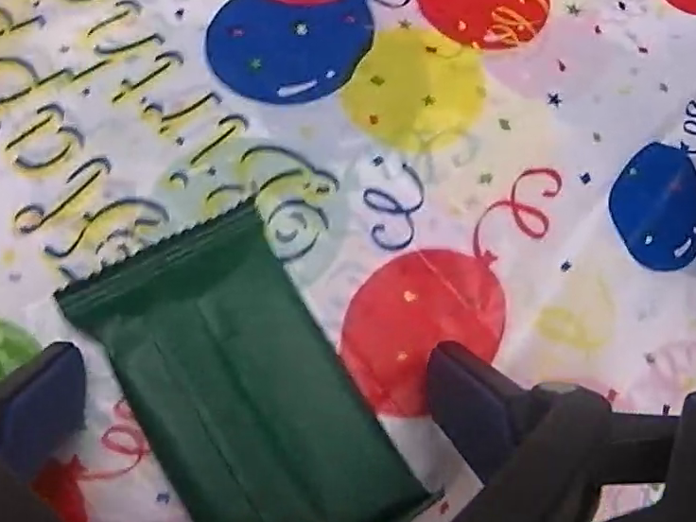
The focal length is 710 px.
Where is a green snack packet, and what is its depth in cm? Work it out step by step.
Pixel: (248, 398)
Edge pixels: (154, 456), (334, 347)
Apparent size = √((334 − 154)² + (456 − 347)²) = 210 px
Real size ≈ 4.8 cm
Distance from the camera = focal length × real size ÷ apparent size = 710 × 4.8 ÷ 210 = 16.2 cm
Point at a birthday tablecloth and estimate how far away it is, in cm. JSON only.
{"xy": [87, 39], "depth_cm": 19.5}
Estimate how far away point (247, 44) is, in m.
0.199
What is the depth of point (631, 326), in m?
0.175
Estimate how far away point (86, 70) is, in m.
0.192
